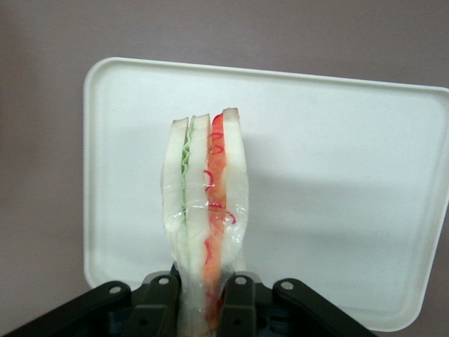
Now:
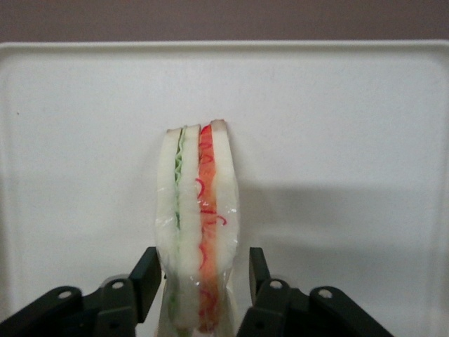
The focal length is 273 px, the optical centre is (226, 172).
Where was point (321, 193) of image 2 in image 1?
[340, 191]
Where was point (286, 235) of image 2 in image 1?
[310, 220]
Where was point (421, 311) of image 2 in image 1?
[402, 283]
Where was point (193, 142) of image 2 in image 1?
moved
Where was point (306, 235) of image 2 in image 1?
[325, 221]
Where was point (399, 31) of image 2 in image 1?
[412, 75]
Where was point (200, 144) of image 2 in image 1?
moved
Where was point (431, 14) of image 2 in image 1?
[437, 65]
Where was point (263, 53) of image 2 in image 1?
[308, 82]
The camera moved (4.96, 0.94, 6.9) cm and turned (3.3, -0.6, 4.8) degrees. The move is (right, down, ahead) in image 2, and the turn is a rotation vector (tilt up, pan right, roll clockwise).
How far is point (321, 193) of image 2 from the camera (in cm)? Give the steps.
Match in image 1: (340, 191)
Lens distortion: small
Corrected for the turn = (340, 191) rotated by (-3.3, 0.6, -4.8) degrees = (346, 197)
Parallax in x = 346 - 321 = 25 px
Pixels from centre = 346 - 226 = 120 px
Depth = (focal length × move right - pixels from centre × move ahead) / parallax = (273 × 4.96 - 120 × 6.9) / 25 = (1354.08 - 828) / 25 = 526.08 / 25 = 21.0 cm
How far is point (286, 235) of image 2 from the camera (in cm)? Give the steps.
Match in image 1: (310, 220)
Lens distortion: small
Corrected for the turn = (310, 220) rotated by (-3.3, 0.6, -4.8) degrees = (319, 229)
Parallax in x = 319 - 286 = 33 px
Pixels from centre = 319 - 226 = 93 px
Depth = (focal length × move right - pixels from centre × move ahead) / parallax = (273 × 4.96 - 93 × 6.9) / 33 = (1354.08 - 641.7) / 33 = 712.38 / 33 = 21.6 cm
